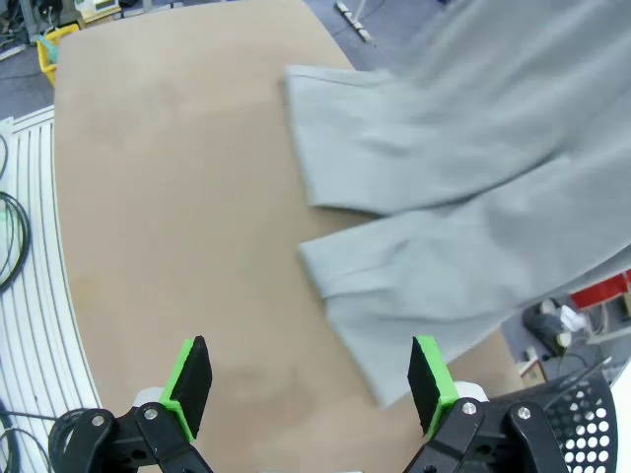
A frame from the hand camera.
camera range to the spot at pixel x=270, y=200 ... 52.0 centimetres
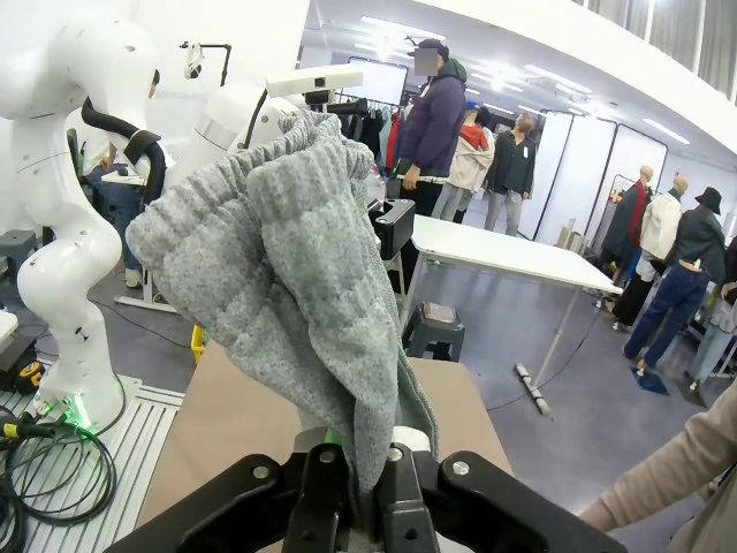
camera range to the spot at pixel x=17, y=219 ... 223.7 centimetres
